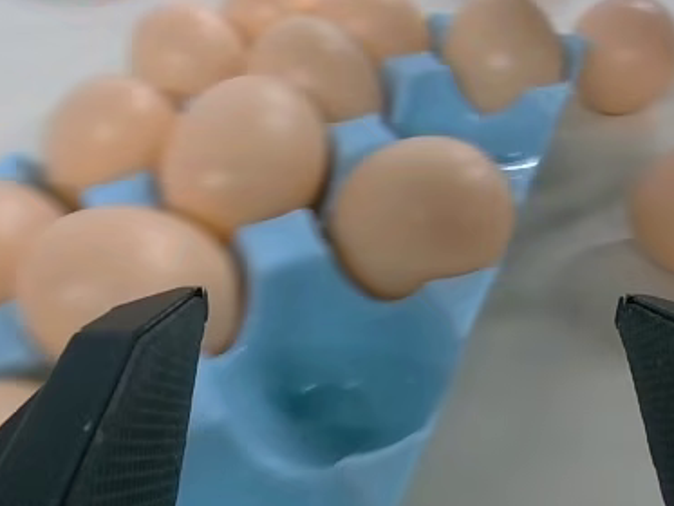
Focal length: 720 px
Which one is deeper in the image, pixel (x=134, y=456) or the blue cups @ (x=311, y=396)? Return JSON.

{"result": "blue cups @ (x=311, y=396)"}

How far away does pixel (x=474, y=150) sit from the point where this was shot, in centimetres? Return JSON.

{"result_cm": 15.4}

In this image, which is closer: pixel (x=74, y=253) or pixel (x=644, y=219)? Return JSON.

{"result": "pixel (x=74, y=253)"}

Estimate the distance that separates pixel (x=365, y=194) and the blue cups @ (x=311, y=396). Measure in centimetres. Return JSON.

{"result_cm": 4.3}

Is pixel (x=358, y=31) more than 50 cm from where the picture was taken? Return JSON.

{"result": false}

I need to know: is pixel (x=365, y=194) over 9 cm from the camera? Return JSON.

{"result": true}

Calculate the distance from pixel (x=644, y=219) to pixel (x=134, y=456). Measure in centimetres. Return JSON.

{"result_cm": 14.7}

